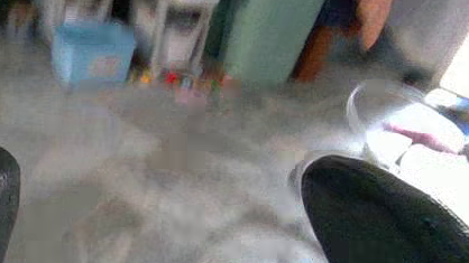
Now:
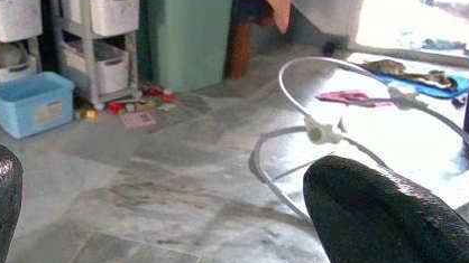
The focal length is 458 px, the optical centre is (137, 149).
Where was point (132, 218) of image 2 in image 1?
[156, 195]
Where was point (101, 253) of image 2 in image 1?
[116, 220]
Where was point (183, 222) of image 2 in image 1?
[205, 213]
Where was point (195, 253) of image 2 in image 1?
[208, 248]
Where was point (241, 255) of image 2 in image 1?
out of view
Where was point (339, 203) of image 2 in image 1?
on the gripper
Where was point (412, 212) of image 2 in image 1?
on the gripper
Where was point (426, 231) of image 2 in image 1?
on the gripper
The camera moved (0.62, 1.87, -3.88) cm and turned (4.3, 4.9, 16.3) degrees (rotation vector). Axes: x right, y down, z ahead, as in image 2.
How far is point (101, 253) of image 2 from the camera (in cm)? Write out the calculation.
Same point in image 1: (116, 220)
Lens distortion: small
With the camera's turn undone = (116, 220) rotated by (-4.3, -4.9, -16.3) degrees = (103, 264)
Disparity in y = 264 - 253 = 11 px
Pixels from centre = 264 - 149 = 115 px
Depth = (focal length × move down - pixels from centre × move ahead) / disparity = (458 × 1.87 - 115 × (-3.88)) / 11 = (856.46 - (-446.2)) / 11 = 1302.66 / 11 = 118.4 cm
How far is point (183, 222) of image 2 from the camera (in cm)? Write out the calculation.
Same point in image 1: (205, 213)
Lens distortion: small
With the camera's turn undone = (205, 213) rotated by (-4.3, -4.9, -16.3) degrees = (186, 231)
Disparity in y = 231 - 222 = 9 px, too small to triangulate
Depth by eye ≈ 129.2 cm
